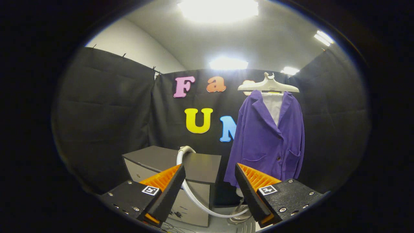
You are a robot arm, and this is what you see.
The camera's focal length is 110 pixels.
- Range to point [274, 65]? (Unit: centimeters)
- Around 236.5 cm
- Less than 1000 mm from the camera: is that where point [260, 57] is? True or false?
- False
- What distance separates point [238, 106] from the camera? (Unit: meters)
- Around 1.087 m
